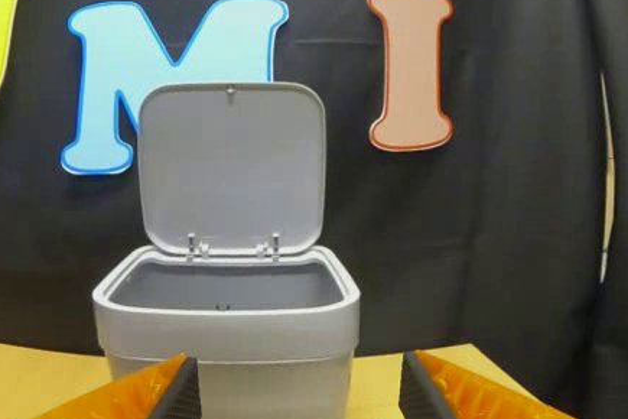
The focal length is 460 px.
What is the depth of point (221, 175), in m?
0.463
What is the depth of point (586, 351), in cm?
67.5
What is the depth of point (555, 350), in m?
0.717
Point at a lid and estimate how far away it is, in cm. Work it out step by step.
Pixel: (233, 135)
Edges: (139, 169), (324, 169)
Apparent span = 324 - 139 = 185 px
Physical span ≈ 19.1 cm
Depth = focal length * physical span / apparent span = 460 * 19.1 / 185 = 47.5 cm
